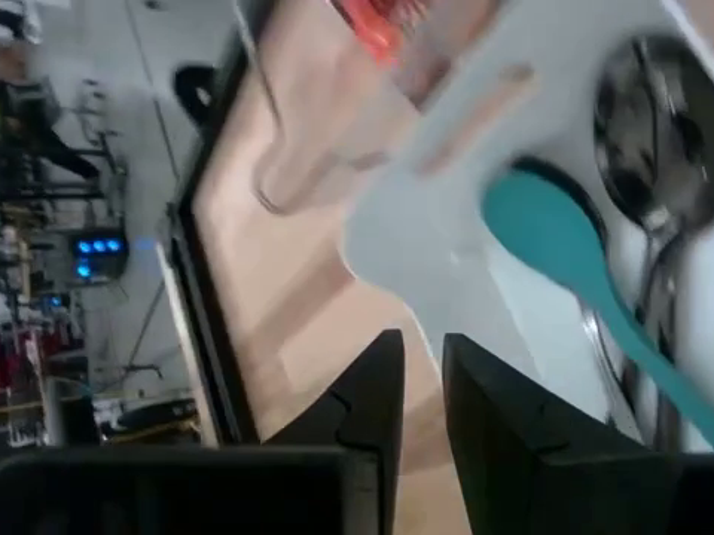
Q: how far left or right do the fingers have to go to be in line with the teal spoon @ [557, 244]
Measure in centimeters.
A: right 5.9
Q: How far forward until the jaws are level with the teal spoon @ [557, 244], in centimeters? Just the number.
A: 8.3
